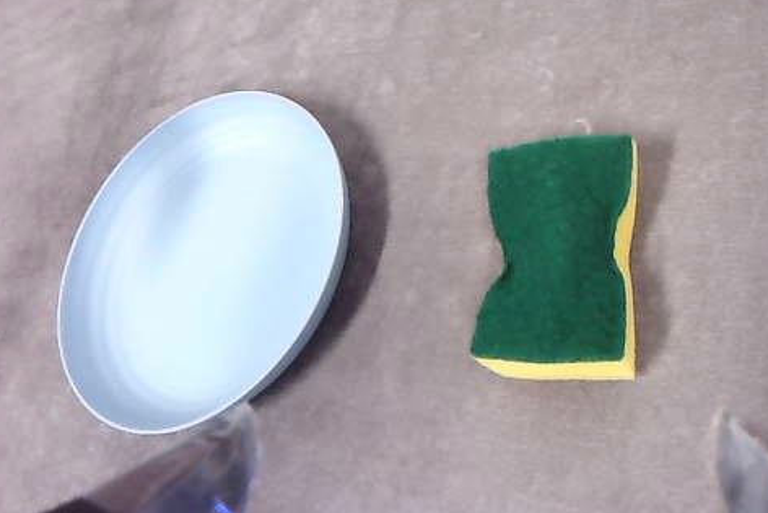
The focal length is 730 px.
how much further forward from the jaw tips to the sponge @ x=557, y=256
Roughly 17.0 cm
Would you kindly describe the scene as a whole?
A shallow, pale blue dish lies on the left, and a green and yellow sponge with a narrowed middle lies on the right. Both rest on a plain greyish-brown surface and cast soft shadows. The two tips of a gripper are visible along the bottom of the view.
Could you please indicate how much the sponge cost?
The price of the sponge cannot be determined from the photo.
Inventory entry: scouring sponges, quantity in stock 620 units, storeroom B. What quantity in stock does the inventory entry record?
The inventory entry records 620 units in stock.
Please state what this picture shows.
The picture shows a pale blue dish and a green and yellow sponge resting on a greyish-brown surface, with the tips of a gripper at the lower edge.
